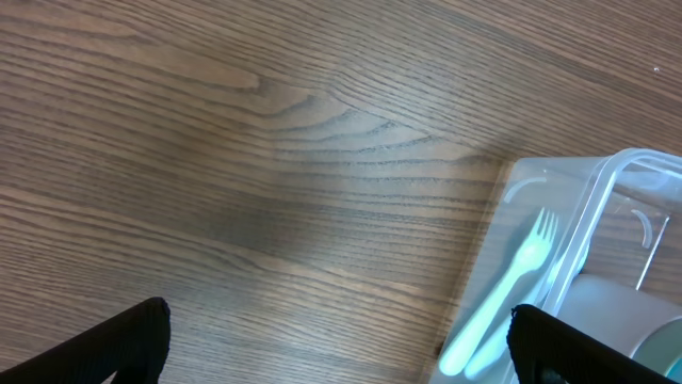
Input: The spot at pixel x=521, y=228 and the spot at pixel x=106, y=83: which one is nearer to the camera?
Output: The spot at pixel x=106, y=83
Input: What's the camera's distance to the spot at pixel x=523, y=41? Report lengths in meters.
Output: 0.261 m
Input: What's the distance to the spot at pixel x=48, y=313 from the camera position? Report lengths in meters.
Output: 0.248 m
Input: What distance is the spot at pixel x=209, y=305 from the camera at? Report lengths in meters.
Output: 0.263 m
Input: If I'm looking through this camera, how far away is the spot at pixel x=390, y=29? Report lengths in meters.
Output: 0.247 m
